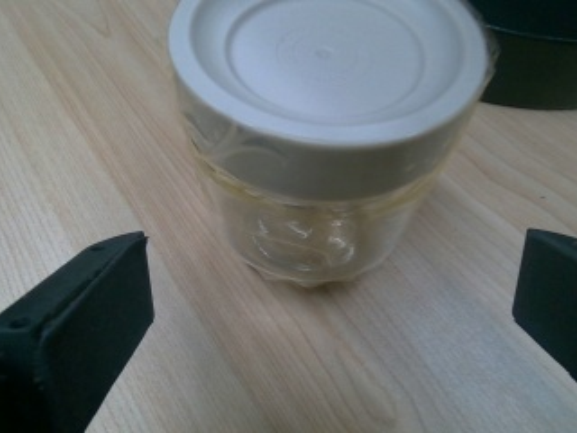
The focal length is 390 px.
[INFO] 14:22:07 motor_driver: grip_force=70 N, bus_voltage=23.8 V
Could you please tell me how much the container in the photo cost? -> Sorry, the photo can't tell me that.
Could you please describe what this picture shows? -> A clear jar with a pale lid stands on a light wood-grain surface between two dark gripper fingers, with part of a dark object behind it.
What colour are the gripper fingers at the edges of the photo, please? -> The gripper fingers are black.
Measure the straight-line distance from the jar seen at x=323, y=147 to the spot at x=361, y=125. (in cm) -> 0.9 cm or so.
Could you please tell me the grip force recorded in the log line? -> It is 70 N.
